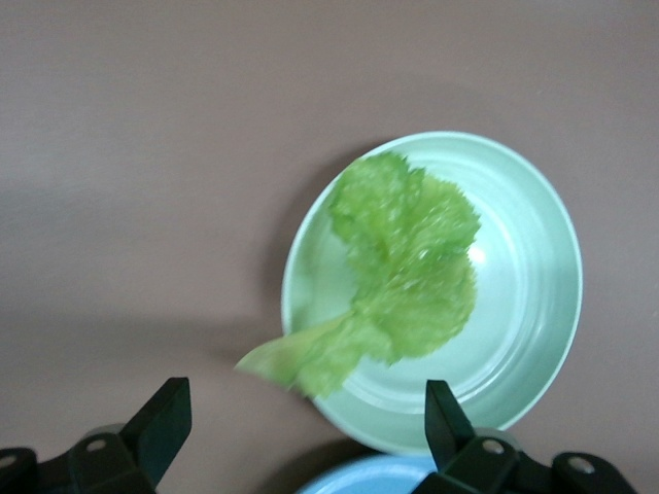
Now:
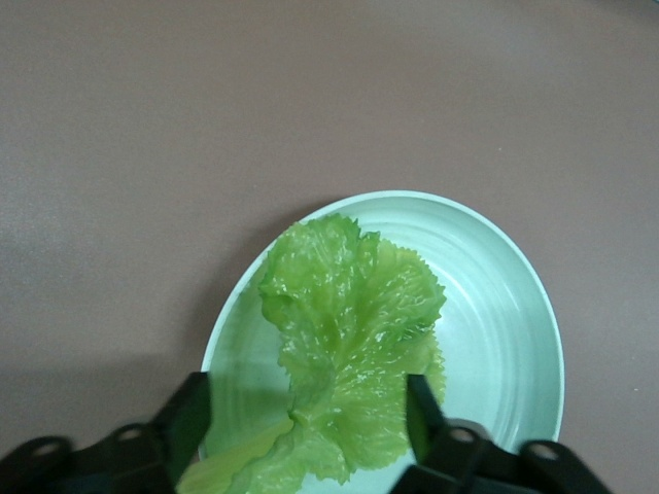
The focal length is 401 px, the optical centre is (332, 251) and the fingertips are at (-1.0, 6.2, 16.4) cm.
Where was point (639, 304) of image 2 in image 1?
out of view
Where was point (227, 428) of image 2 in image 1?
[304, 315]
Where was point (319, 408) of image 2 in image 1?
[373, 305]
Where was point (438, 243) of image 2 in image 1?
[476, 178]
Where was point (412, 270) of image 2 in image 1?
[451, 199]
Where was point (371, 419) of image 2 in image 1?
[413, 318]
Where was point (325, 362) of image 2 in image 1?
[379, 270]
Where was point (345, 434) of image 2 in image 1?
[393, 328]
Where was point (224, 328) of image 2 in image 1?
[302, 242]
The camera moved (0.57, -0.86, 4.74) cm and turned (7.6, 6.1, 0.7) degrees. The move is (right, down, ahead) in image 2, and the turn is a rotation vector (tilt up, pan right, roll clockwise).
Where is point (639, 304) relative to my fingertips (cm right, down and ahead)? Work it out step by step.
Same point in image 1: out of view, so can't triangulate
Depth by eye ≈ 28.5 cm
Right of the camera ≈ 22.1 cm
Down from the camera ≈ 3.8 cm
From the fingertips = (right, down, depth) - fingertips = (22.1, 3.8, 28.5) - (-1.0, 6.2, 16.4) = (23.1, -2.4, 12.1) cm
Would closing now pinch that exact spot? no
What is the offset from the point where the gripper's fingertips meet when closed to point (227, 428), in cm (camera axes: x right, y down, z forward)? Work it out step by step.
Same point in image 1: (304, 315)
Lens distortion: small
With the camera's turn undone = (304, 315) rotated by (-7.6, -6.1, -0.7) degrees = (260, 373)
Disparity in y = 373 - 428 = -55 px
Pixels from centre = 373 - 251 = 122 px
Depth = (focal length * move down - pixels from centre * move ahead) / disparity = (401 * (-0.86) - 122 * 4.74) / (-55) = (-344.86 - 578.28) / (-55) = -923.14 / (-55) = 16.8 cm
Right of the camera = (x - centre x) * depth / focal length = (227 - 332) * 16.8 / 401 = -4.4 cm
Down from the camera = (y - centre y) * depth / focal length = (428 - 251) * 16.8 / 401 = 7.4 cm
From the fingertips = (right, down, depth) - fingertips = (-4.4, 7.4, 16.8) - (-1.0, 6.2, 16.4) = (-3.4, 1.2, 0.4) cm
Would closing now pinch that exact spot? maybe
